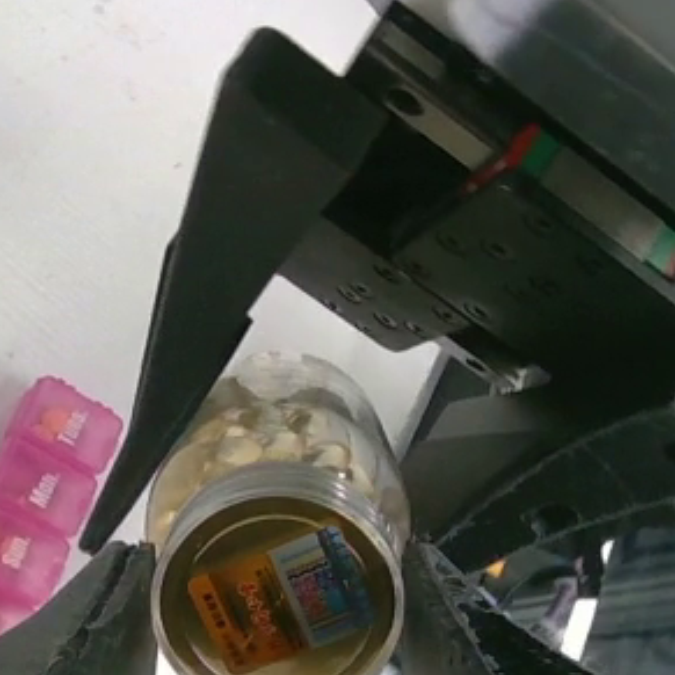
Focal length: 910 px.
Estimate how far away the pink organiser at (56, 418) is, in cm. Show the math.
Real size ≈ 2.5 cm
Opposite edges: (55, 451), (82, 397)
Size in pixels = √((82 - 55)² + (451 - 397)²) = 60 px
Distance = focal length × real size / size in pixels = 910 × 2.5 / 60 = 37.9 cm
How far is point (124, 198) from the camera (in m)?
0.426
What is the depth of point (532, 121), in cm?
13.0
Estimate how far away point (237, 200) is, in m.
0.139
